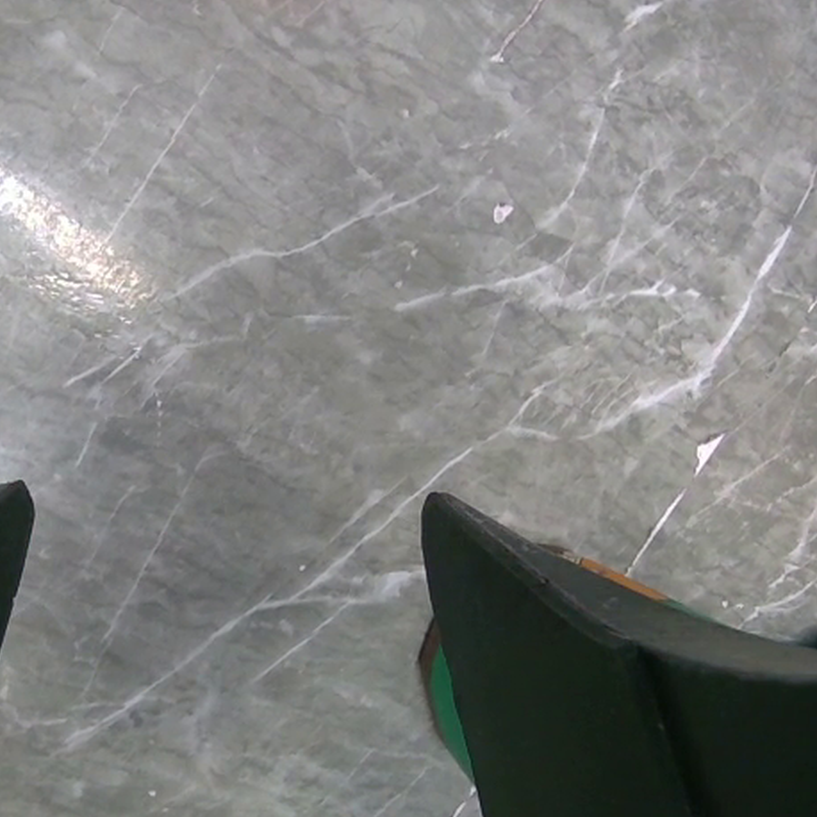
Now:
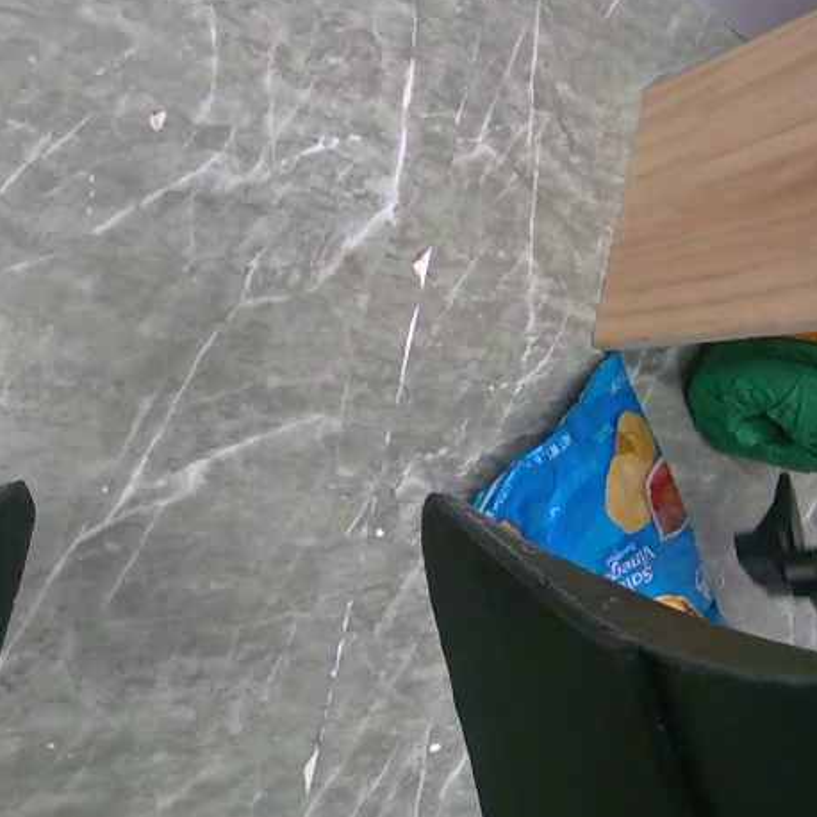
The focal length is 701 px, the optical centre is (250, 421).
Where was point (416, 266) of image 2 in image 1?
[700, 449]
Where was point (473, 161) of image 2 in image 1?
[809, 356]
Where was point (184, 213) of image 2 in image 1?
[489, 316]
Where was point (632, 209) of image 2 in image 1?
out of view
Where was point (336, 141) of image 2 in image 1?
[672, 291]
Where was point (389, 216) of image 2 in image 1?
[694, 387]
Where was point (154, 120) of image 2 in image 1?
[498, 212]
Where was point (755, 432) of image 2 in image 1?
out of view
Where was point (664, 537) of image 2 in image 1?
out of view
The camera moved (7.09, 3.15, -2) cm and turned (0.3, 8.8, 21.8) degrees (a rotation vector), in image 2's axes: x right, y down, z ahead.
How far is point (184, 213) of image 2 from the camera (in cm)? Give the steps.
In image 1: (489, 316)
Lens distortion: small
With the camera's turn undone = (489, 316) rotated by (-0.3, -8.8, -21.8) degrees = (324, 265)
Shift in x = 324 - 184 = 140 px
Pixels from centre = 324 - 250 = 74 px
Depth = (focal length * move right - pixels from centre * move ahead) / shift = (701 * 7.09 - 74 * (-2)) / 140 = (4970.09 - (-148)) / 140 = 5118.09 / 140 = 36.6 cm
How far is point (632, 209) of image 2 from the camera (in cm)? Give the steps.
In image 1: out of view, so can't triangulate
Estimated depth ≈ 48.5 cm
